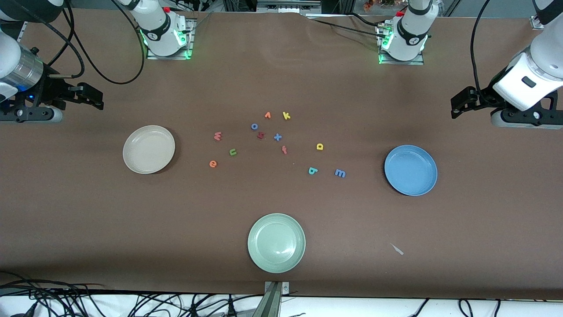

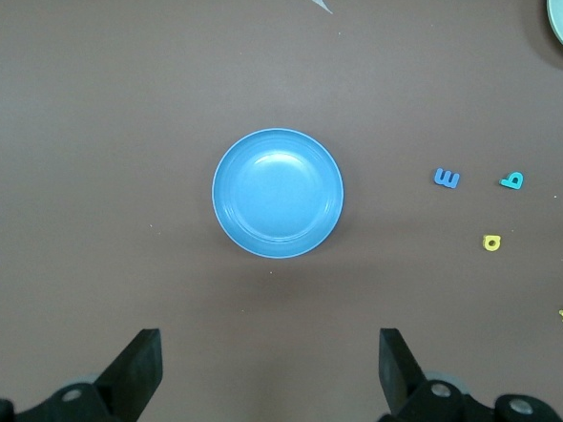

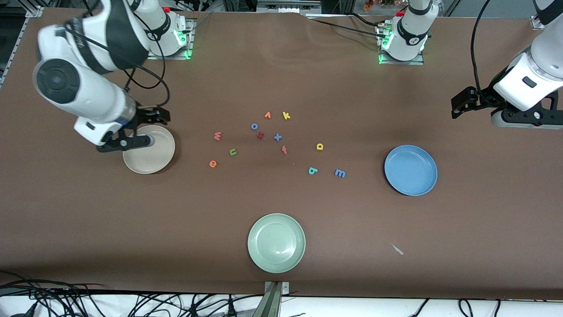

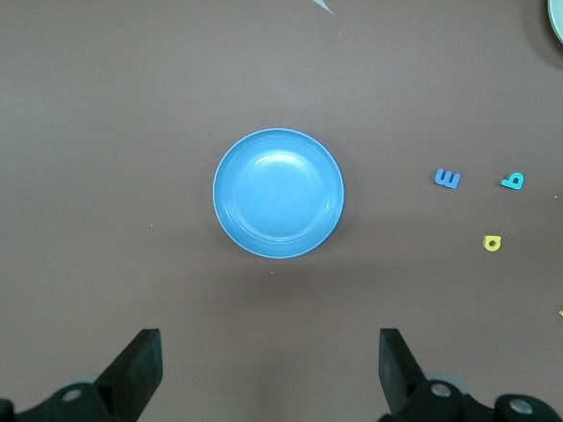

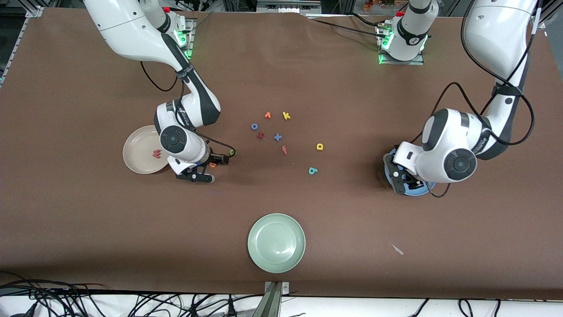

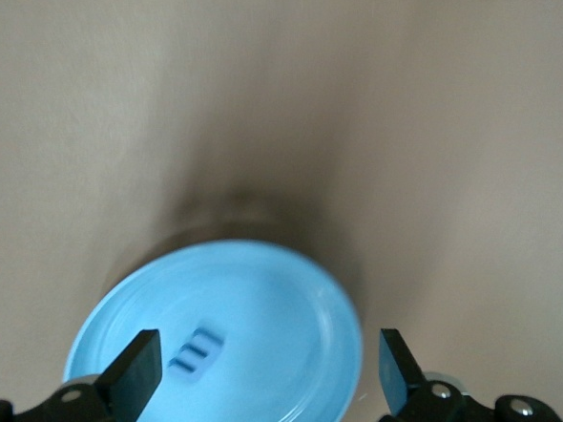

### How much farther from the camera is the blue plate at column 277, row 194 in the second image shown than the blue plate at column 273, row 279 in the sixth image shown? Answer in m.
0.314 m.

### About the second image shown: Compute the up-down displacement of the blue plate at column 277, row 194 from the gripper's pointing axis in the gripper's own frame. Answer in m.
0.030 m up.

